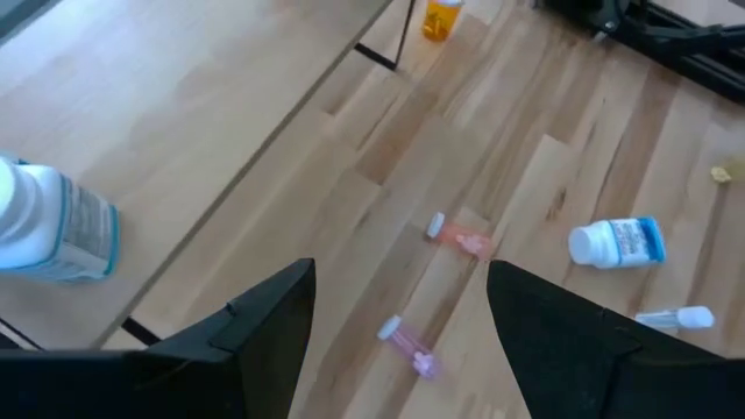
Q: Please give the horizontal and the vertical move that line up the jaws with the round white cap at (694,315).
A: right: 28.0 centimeters, down: 14.9 centimeters
Q: Quick one: fingertip distance to the small white bottle at (614,243)?
A: 36.6 centimeters
